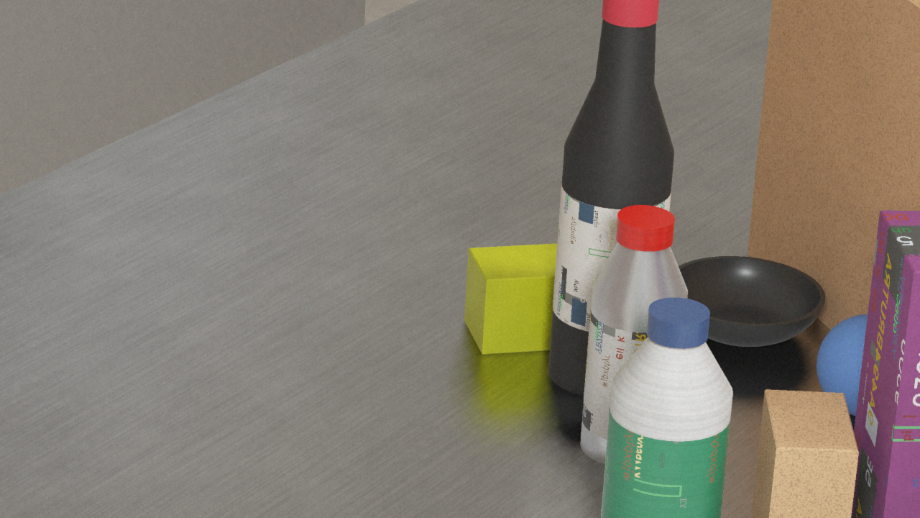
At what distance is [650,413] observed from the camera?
59.69 inches

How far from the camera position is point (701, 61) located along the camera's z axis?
2.213m

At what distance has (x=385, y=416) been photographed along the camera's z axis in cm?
170.3

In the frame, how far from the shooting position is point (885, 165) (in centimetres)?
174.7

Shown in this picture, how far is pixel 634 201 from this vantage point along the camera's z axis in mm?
1686

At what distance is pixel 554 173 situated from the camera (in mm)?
2018

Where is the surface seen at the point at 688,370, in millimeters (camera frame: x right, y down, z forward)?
(111, 54, 1517)

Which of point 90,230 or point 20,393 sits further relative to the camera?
point 90,230

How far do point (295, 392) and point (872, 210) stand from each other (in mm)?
341

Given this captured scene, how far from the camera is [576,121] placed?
5.571ft

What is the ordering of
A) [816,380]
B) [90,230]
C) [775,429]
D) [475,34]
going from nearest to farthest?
[775,429]
[816,380]
[90,230]
[475,34]

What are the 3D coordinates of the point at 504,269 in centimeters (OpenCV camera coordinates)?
(2.5, 0.6, 177.1)

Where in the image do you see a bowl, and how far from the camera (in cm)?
(752, 298), 184.7 cm

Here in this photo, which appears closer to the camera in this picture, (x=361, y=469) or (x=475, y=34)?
(x=361, y=469)

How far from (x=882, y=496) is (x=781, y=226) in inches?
13.89

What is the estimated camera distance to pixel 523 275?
176.5 cm

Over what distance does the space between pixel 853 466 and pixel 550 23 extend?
79.5 centimetres

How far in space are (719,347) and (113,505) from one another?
1.282 feet
